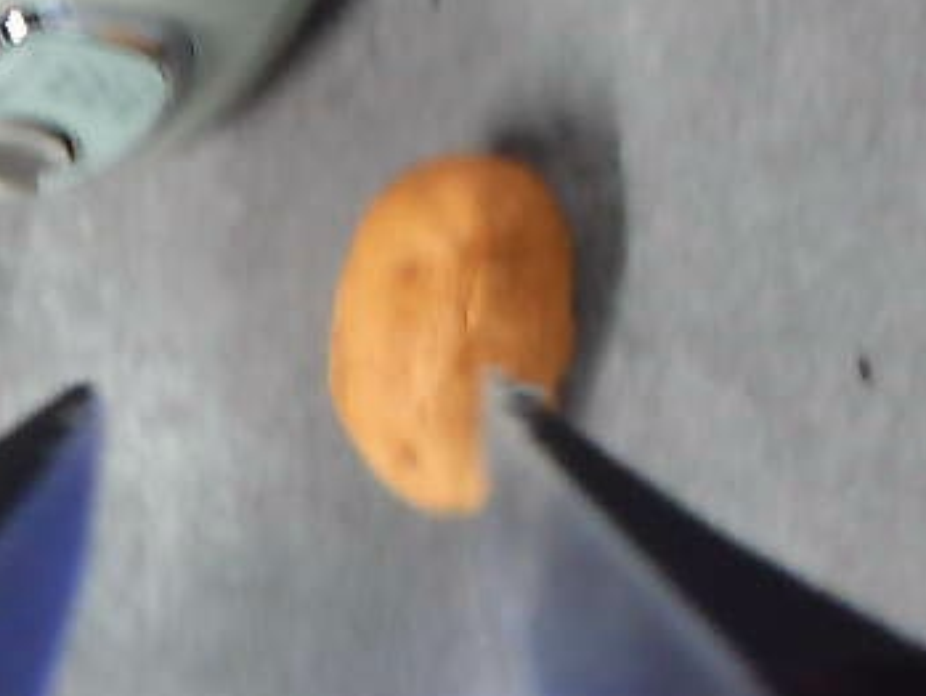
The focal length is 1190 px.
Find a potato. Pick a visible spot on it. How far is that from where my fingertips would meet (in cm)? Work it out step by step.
Where the fingertips would meet: at (309, 410), depth ≈ 13.4 cm
Potato: at (449, 322), depth ≈ 29.6 cm
Forward = object depth - fingertip depth = 29.6 - 13.4 = 16.2 cm
Right of the fingertips ≈ 3.5 cm
Down from the fingertips ≈ 1.0 cm
Straight-line distance = √(forward² + right² + down²) = √(16.2² + 3.5² + 1.0²) = 16.6 cm
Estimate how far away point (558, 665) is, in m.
0.11
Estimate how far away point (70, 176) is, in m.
0.39
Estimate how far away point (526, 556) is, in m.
0.12
